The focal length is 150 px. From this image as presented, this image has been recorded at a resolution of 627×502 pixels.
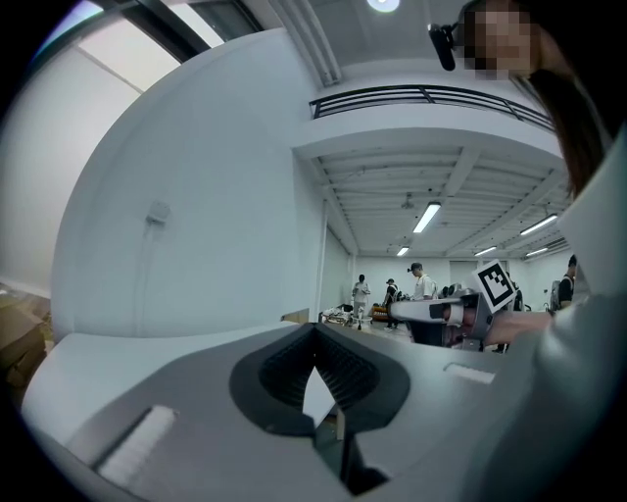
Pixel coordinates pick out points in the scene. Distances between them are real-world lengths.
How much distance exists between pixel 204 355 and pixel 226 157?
3.356 feet

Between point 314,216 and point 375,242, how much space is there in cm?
342.6

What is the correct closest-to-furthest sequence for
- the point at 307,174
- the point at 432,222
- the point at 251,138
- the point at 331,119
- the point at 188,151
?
the point at 188,151 → the point at 251,138 → the point at 331,119 → the point at 307,174 → the point at 432,222

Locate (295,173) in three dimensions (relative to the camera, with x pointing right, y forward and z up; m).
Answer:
(-0.194, 1.501, 0.836)

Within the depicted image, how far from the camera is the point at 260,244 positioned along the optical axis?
3.428 ft

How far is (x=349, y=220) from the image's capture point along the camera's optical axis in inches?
141.11

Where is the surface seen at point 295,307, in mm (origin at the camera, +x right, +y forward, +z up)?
(-191, 1521, -622)

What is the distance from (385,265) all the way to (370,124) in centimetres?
451.4

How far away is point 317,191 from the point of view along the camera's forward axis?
214.3 centimetres

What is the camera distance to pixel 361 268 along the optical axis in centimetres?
503.6

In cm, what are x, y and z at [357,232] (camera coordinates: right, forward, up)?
(128.7, 421.6, 49.1)

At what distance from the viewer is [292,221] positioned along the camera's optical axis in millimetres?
1471

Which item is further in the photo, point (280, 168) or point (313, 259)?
point (313, 259)

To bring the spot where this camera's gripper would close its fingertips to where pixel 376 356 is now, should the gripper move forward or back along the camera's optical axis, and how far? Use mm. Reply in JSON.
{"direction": "back", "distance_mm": 53}

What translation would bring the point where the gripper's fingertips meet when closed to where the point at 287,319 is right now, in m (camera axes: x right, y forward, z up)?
(-0.256, 1.235, -0.622)

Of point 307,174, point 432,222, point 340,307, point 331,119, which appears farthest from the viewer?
point 340,307

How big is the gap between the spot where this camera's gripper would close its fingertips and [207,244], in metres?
0.79

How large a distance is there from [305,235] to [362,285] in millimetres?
2918

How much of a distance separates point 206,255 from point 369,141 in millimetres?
1663

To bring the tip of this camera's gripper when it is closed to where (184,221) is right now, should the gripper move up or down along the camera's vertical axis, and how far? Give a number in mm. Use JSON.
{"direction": "up", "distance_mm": 186}

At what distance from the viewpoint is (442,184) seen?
177.1 cm

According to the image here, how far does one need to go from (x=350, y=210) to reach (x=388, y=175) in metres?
1.26

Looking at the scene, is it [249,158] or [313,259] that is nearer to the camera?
[249,158]

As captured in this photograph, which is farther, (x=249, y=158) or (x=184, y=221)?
(x=249, y=158)

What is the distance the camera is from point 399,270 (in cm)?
461.2

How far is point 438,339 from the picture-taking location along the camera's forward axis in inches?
6.72

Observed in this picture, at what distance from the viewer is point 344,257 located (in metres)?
4.74
